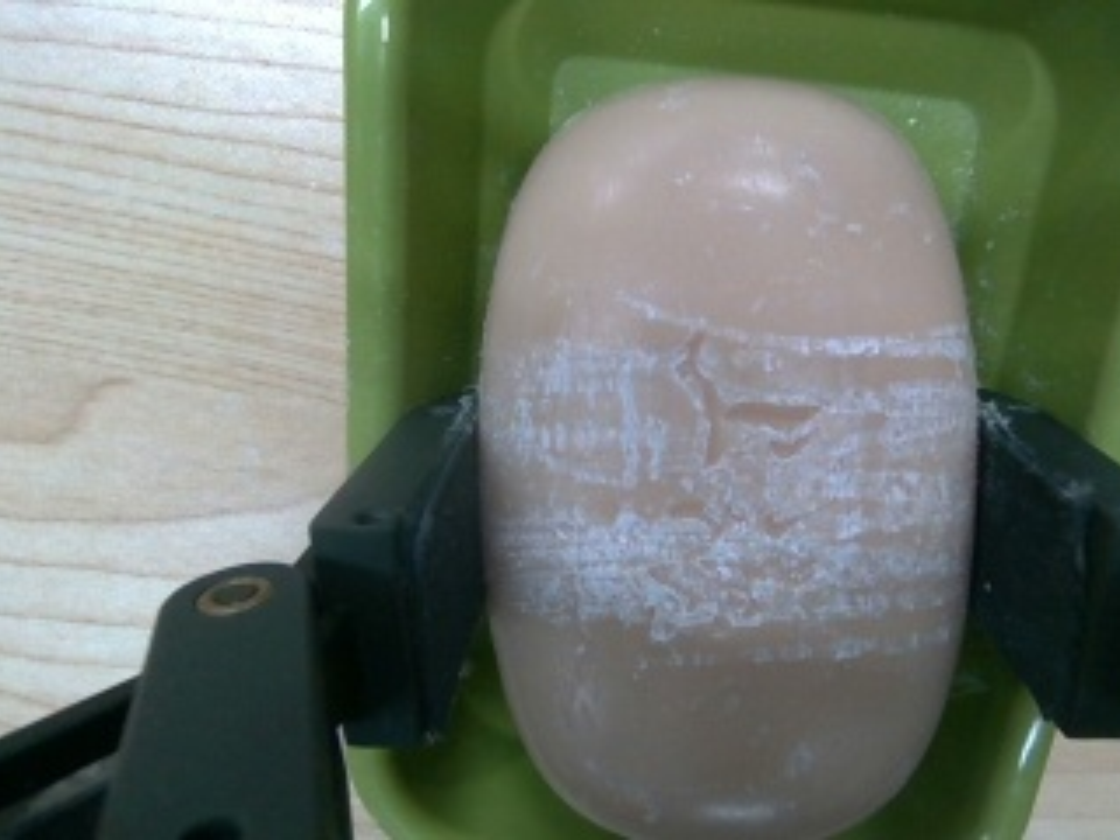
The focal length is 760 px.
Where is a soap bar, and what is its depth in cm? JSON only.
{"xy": [729, 362], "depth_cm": 6.9}
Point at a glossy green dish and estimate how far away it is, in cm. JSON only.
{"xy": [1058, 99], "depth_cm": 9.7}
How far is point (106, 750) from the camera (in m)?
0.06
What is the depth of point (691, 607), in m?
0.07
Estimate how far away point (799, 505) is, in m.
0.07
